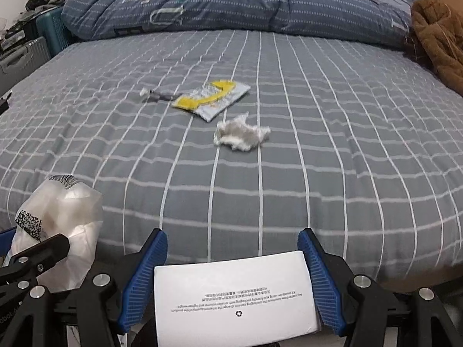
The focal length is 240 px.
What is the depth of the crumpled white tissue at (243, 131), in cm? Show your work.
Real size ≈ 6.2 cm
Edge pixels: (217, 125), (266, 138)
Size in the image = √((266 − 217)² + (138 − 125)²) = 51 px
Depth = focal length × real size / size in the image = 240 × 6.2 / 51 = 29.2 cm
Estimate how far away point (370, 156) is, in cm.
28.5
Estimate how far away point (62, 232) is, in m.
0.14
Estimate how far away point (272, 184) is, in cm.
24.2
